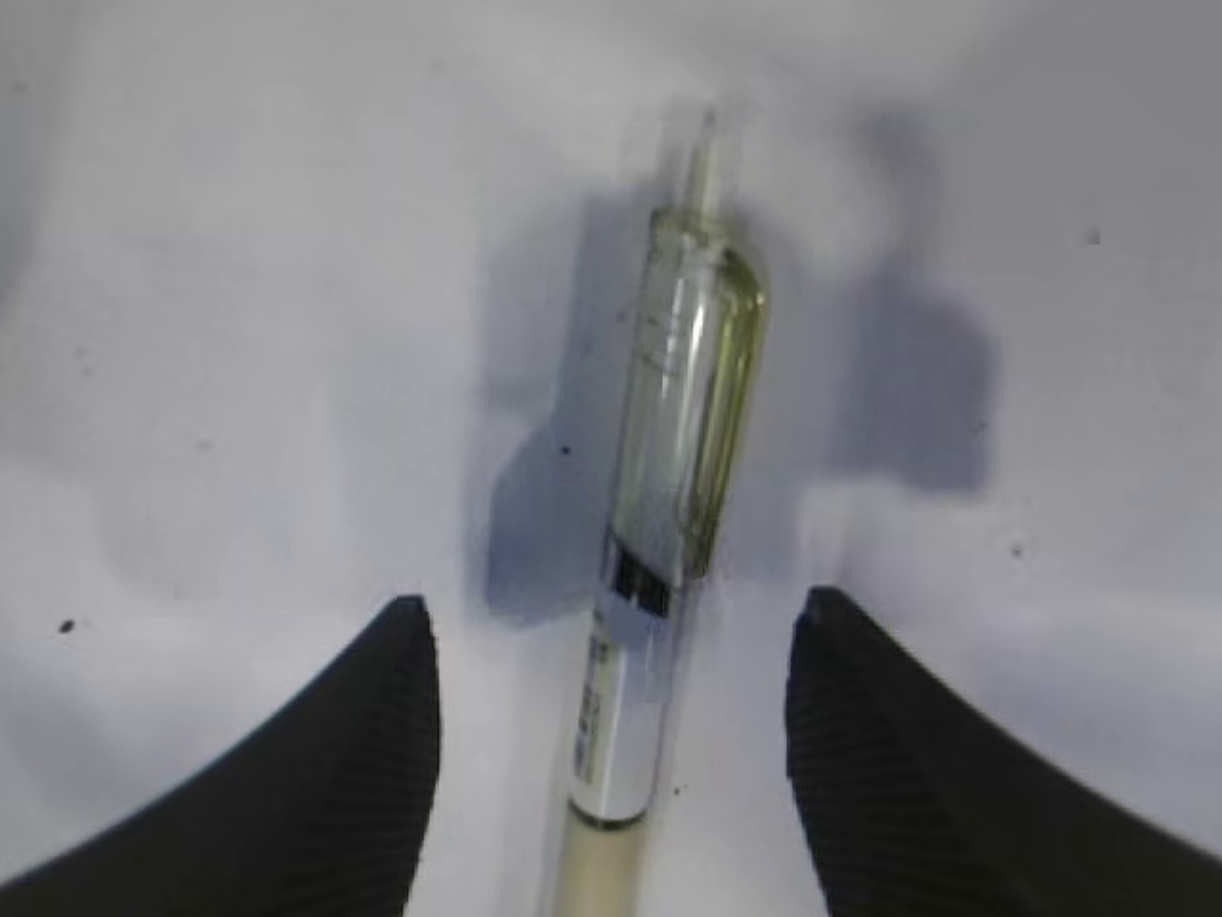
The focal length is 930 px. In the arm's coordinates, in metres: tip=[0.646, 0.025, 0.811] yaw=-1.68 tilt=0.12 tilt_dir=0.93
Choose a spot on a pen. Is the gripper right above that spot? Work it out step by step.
Pen: pixel (657, 553)
Spot straight below the gripper: (608, 600)
Error right in the image ≈ 0.006 m
Error up in the image ≈ 0.007 m
Image right, in the arm's axes = (cos(yaw), sin(yaw)) = (cos(-1.68), sin(-1.68)) = (-0.109, -0.994)
Image up, in the arm's axes = (-sin(yaw), cos(yaw)) = (0.994, -0.109)
Move = error right * image right + error up * image up = 0.006 * (-0.109, -0.994) + 0.007 * (0.994, -0.109) = (0.006, -0.007) m
Goal = tip + move = (0.646, 0.025) + (0.006, -0.007) = (0.652, 0.018) m
Distance to move = sqrt(0.006^2 + (-0.007)^2) = 0.009 m
Lined up (within 0.02 m)? 0.009 < 0.02, so yes
